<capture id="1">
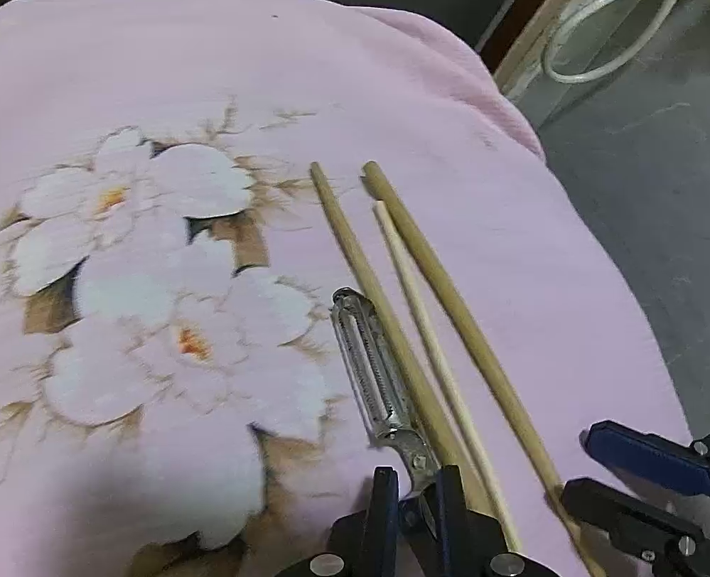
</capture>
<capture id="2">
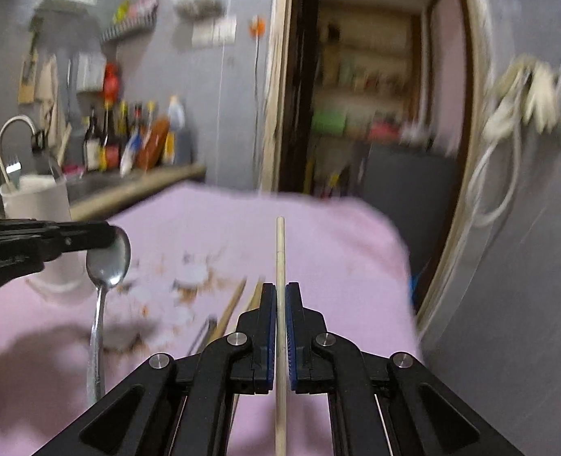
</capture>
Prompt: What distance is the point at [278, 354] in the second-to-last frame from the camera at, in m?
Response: around 0.137 metres

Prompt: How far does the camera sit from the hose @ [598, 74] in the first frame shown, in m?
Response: around 0.696 metres

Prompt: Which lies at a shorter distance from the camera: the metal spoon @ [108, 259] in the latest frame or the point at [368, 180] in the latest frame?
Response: the metal spoon @ [108, 259] in the latest frame

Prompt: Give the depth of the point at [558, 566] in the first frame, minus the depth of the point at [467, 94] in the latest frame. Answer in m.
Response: -0.503 metres

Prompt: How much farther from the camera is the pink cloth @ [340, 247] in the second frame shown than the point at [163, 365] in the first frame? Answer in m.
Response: 0.235 metres

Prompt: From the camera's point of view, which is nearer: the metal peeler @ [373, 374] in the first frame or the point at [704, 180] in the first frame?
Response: the metal peeler @ [373, 374] in the first frame

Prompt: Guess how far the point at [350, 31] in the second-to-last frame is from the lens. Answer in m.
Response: around 0.321 metres

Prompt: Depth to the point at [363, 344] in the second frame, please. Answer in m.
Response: around 0.195 metres

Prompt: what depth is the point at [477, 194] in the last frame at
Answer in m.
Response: around 0.637 metres

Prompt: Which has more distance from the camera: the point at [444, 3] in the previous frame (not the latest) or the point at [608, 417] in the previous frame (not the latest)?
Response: the point at [444, 3] in the previous frame (not the latest)

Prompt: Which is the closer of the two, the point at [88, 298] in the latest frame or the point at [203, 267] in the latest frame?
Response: the point at [88, 298] in the latest frame

